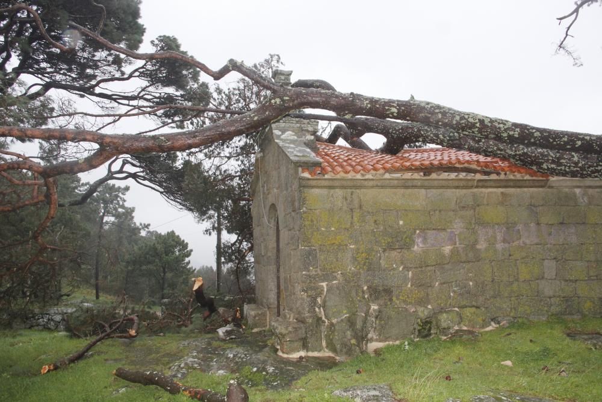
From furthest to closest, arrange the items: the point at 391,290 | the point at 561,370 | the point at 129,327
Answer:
the point at 129,327 → the point at 391,290 → the point at 561,370

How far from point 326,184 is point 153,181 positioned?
840cm

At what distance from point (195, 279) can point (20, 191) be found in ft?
13.1

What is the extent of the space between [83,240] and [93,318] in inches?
326

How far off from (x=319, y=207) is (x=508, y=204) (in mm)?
3206

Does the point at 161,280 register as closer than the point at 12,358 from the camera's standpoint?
No

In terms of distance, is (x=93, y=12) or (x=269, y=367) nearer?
(x=269, y=367)

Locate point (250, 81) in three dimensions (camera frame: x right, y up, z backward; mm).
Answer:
(-1615, 3785, -13203)

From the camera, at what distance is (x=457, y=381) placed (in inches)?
176

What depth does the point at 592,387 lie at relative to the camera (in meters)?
4.24

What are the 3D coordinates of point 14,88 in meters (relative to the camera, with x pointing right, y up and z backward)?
(-6.49, 2.55, -9.41)

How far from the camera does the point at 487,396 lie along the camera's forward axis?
3.90 m

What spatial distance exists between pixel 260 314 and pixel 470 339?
396 cm

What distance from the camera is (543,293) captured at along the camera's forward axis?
668 centimetres

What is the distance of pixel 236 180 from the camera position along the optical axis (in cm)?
1314

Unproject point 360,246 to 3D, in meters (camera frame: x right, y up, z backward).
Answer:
(0.88, -0.67, -6.18)

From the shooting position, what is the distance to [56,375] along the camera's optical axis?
20.0 ft

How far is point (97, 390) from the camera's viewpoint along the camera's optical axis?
17.5ft

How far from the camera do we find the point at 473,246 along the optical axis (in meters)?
6.61

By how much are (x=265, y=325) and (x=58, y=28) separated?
27.4 ft

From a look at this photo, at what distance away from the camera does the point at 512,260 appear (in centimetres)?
668

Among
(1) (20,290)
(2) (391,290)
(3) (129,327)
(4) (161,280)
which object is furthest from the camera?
(4) (161,280)
